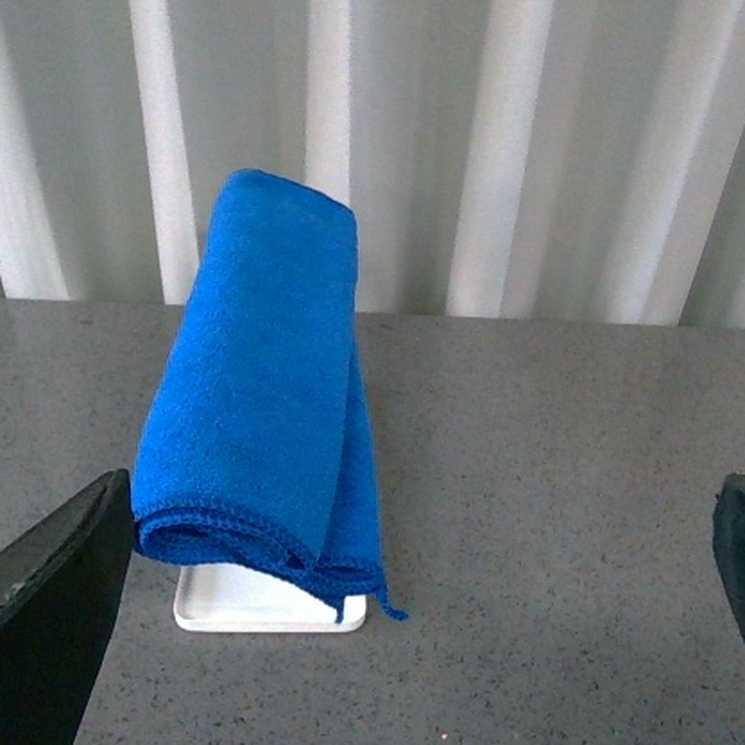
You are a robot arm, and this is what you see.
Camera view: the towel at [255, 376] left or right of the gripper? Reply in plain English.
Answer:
Relative to the end effector, the towel at [255, 376] falls on the left.
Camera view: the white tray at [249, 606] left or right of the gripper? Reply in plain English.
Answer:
Relative to the end effector, the white tray at [249, 606] falls on the left.
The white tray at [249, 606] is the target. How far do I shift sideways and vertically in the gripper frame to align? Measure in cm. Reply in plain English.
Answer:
To center the white tray at [249, 606] on the tool axis, the gripper moves 6.7 cm to the left and 25.9 cm down.
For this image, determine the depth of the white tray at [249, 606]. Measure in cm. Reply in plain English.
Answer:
The camera depth at the white tray at [249, 606] is 40.6 cm.
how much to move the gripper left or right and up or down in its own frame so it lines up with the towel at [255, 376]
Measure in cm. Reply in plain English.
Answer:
Aligning the claw with the towel at [255, 376] in the tool frame takes 5.5 cm to the left and 11.5 cm down.
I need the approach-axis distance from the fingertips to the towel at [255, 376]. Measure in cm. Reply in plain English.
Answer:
In the pointing direction, the distance still to close between the jaws and the towel at [255, 376] is 21.7 cm.
